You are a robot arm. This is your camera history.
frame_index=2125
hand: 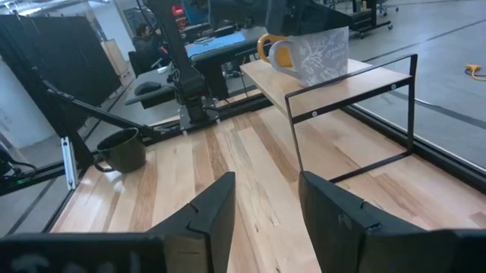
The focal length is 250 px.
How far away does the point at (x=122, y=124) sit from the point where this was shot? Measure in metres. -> 0.725 m or so.
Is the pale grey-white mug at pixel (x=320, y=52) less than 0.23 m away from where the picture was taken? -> Nope.
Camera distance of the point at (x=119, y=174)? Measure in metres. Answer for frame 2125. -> I'd estimate 0.646 m.
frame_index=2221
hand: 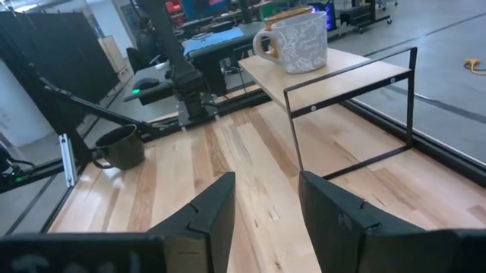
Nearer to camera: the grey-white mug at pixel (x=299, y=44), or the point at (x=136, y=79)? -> The grey-white mug at pixel (x=299, y=44) is the nearer one.
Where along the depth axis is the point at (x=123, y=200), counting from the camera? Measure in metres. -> 0.530 m from the camera.
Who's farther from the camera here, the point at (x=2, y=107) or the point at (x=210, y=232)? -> Looks like the point at (x=2, y=107).
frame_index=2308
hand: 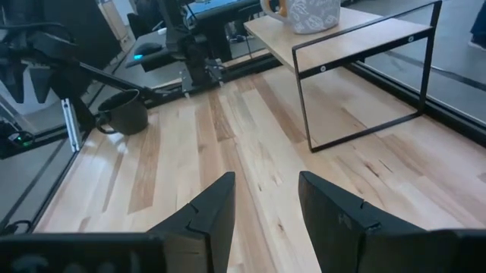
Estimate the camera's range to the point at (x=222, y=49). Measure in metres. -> About 1.051 m.
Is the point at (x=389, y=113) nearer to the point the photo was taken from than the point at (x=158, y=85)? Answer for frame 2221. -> Yep.
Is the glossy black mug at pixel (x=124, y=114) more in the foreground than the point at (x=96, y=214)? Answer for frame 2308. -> Nope.
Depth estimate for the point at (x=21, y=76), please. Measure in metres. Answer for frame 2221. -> Depth: 0.597 m.
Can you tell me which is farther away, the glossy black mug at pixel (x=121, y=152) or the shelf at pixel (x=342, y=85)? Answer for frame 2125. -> The glossy black mug is further.
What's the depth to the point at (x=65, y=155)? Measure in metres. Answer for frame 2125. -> It's roughly 0.673 m from the lens.
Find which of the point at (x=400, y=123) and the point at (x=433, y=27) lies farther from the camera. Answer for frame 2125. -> The point at (x=433, y=27) is more distant.
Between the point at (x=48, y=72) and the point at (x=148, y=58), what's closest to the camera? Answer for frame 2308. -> the point at (x=48, y=72)
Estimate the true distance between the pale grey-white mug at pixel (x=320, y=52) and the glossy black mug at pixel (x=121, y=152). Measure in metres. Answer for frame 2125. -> It's about 0.507 m.
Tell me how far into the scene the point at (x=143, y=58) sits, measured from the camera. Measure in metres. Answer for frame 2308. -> The depth is 1.005 m.
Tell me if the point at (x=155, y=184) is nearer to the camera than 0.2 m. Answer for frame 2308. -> Nope.
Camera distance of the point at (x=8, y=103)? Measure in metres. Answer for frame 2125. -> Estimated at 3.195 m.
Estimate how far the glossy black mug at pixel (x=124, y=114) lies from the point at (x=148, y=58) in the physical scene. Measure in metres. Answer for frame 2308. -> It's about 0.499 m.
